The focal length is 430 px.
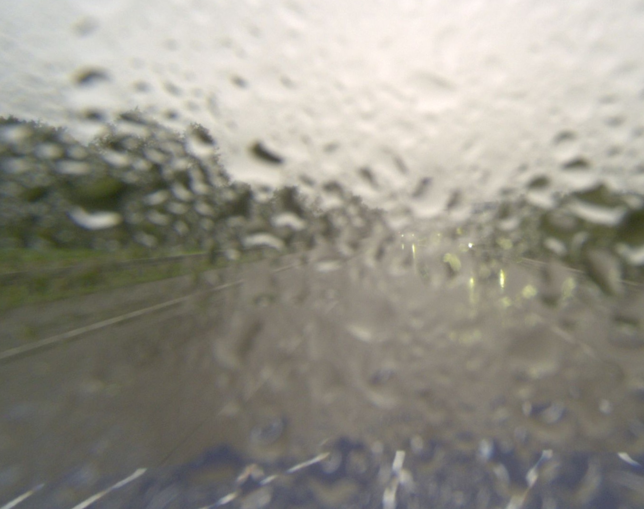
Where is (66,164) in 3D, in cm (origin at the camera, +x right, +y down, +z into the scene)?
(-3169, -1181, 6275)

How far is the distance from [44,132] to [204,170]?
27.8m

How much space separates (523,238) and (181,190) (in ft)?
121

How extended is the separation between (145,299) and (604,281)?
41.8ft

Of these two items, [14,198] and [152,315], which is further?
[14,198]

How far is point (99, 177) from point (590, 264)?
204 ft

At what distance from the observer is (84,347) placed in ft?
25.0

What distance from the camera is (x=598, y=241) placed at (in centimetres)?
1450

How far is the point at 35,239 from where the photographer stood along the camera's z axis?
7002 centimetres

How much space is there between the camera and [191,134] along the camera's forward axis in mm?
58918

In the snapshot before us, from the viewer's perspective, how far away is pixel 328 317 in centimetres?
869

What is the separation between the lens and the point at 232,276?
18014 millimetres

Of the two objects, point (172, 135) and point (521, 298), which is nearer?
point (521, 298)

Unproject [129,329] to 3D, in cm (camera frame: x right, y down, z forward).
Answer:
(-333, 132, 872)

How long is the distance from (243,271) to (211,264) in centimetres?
352

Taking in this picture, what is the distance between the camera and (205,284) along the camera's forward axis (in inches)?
619

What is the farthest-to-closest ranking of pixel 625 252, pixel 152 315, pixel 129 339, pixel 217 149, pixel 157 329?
1. pixel 217 149
2. pixel 625 252
3. pixel 152 315
4. pixel 157 329
5. pixel 129 339

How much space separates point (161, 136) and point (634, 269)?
172 feet

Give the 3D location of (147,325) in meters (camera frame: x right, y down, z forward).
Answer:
(-3.10, 1.31, 8.98)

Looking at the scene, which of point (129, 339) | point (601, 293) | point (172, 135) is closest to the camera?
point (129, 339)

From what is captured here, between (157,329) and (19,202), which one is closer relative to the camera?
(157,329)

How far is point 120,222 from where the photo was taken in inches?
2618

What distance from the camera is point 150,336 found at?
8.07 m
